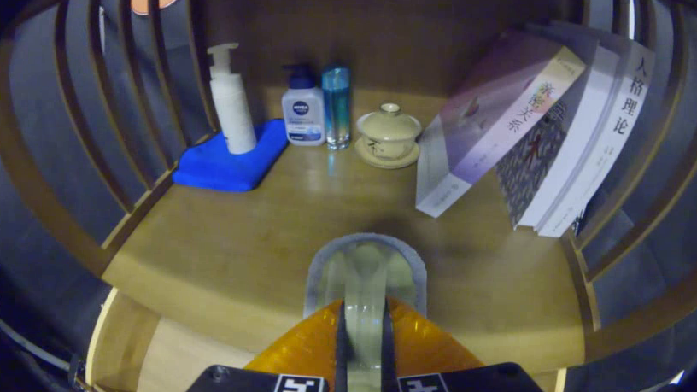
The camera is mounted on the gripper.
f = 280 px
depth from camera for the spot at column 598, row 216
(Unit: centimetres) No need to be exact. 19 centimetres or so.
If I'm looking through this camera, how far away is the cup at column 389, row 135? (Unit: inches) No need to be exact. Roughly 12 inches.
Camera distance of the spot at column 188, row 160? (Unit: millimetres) The camera is 334 millimetres from the spot at column 188, row 160.
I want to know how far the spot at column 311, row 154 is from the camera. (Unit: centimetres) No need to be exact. About 39 centimetres from the camera.
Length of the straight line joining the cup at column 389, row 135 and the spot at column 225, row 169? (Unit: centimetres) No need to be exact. The distance is about 21 centimetres.
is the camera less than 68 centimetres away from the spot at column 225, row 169 Yes.
